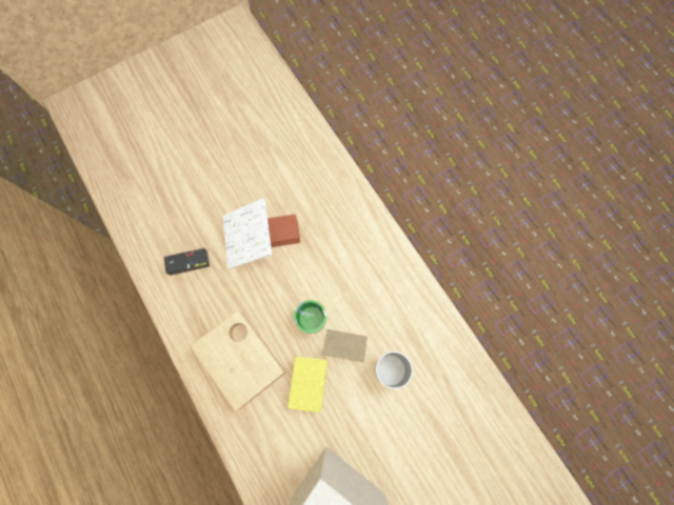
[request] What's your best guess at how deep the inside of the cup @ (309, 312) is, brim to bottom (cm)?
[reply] 4.0 centimeters
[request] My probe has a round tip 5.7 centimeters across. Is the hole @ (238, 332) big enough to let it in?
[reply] nope
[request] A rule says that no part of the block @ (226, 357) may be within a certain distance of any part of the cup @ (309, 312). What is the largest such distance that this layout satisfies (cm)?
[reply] 6.5 centimeters
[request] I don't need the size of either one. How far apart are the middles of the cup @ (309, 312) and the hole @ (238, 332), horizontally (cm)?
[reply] 12.9 centimeters
